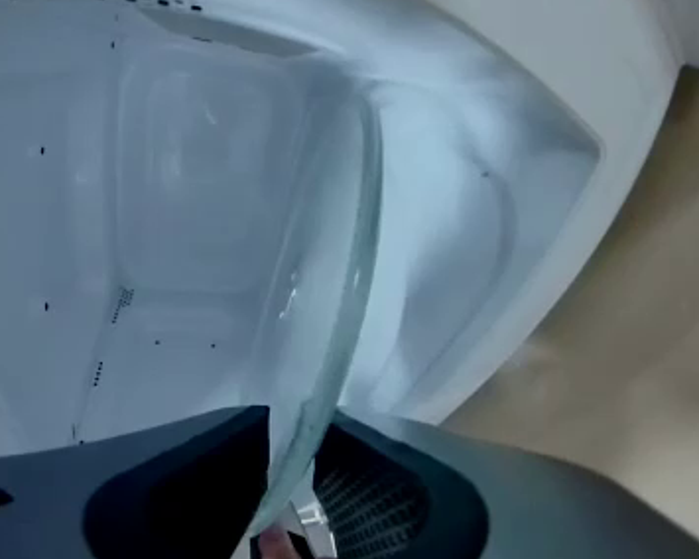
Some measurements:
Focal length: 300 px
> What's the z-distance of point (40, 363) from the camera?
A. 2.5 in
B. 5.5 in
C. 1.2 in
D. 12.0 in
B
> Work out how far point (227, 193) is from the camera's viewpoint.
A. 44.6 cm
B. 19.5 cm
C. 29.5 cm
C
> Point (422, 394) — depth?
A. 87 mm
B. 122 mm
B
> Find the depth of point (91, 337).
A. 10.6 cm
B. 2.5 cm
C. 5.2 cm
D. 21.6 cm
D
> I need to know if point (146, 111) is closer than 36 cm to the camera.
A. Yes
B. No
A
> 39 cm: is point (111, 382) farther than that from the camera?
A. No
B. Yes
A
